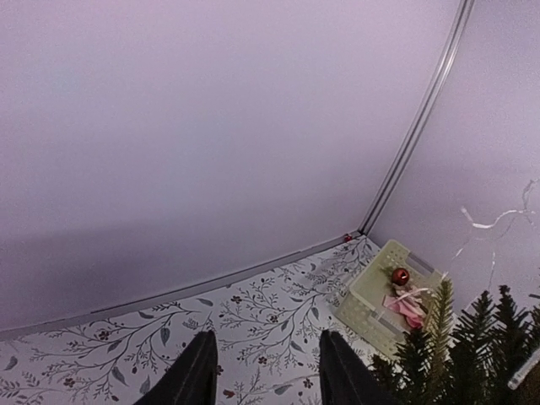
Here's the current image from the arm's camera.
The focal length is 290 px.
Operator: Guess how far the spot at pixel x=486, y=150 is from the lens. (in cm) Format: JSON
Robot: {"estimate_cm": 59.1}
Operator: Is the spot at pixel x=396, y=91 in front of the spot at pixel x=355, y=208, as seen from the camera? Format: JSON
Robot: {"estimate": true}
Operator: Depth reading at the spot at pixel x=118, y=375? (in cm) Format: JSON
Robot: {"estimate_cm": 30.3}
